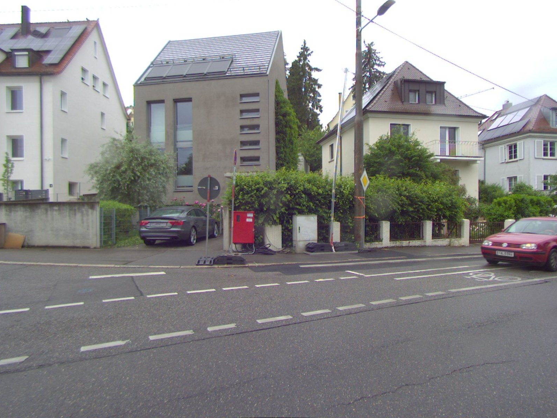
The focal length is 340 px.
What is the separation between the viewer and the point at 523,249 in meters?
9.61

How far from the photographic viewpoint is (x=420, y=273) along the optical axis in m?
8.17

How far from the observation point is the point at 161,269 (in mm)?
7878

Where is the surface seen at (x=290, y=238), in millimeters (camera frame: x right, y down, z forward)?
(421, 954, 11618)

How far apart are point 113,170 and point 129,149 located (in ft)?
4.45

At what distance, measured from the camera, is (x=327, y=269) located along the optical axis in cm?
855

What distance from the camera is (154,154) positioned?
15143mm

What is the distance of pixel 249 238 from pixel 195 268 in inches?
109

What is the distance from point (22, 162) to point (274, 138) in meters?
16.2

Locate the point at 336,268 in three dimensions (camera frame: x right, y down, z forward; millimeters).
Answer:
(1452, 1428, 8630)

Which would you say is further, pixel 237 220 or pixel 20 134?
pixel 20 134

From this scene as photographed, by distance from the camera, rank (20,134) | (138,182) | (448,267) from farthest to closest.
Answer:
(20,134), (138,182), (448,267)

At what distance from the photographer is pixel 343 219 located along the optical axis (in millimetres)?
12815

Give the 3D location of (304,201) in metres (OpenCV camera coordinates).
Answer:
(0.89, -0.23, 11.89)

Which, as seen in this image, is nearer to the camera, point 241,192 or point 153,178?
point 241,192

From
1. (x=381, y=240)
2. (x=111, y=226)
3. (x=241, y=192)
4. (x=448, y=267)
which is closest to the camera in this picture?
(x=448, y=267)

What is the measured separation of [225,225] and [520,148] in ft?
106

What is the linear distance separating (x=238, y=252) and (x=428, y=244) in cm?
861

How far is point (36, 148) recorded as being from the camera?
2181 cm

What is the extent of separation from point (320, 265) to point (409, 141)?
14.0m

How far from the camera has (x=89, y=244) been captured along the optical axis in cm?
1150

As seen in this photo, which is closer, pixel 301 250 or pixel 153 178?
pixel 301 250

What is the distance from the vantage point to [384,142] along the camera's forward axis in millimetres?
19422
